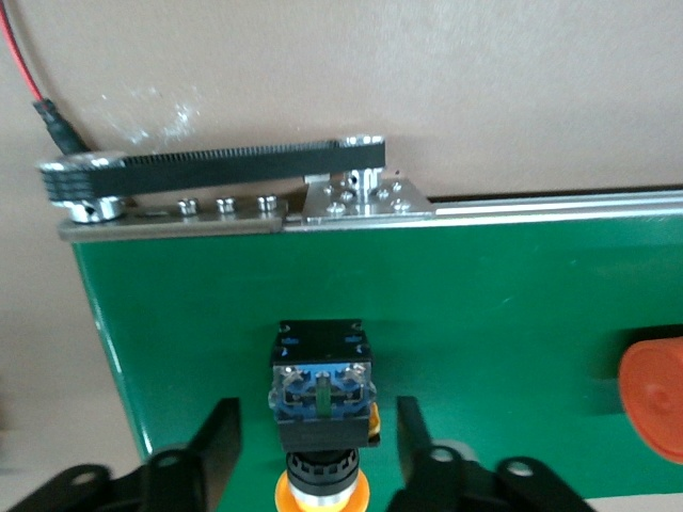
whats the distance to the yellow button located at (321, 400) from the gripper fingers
1.1 inches
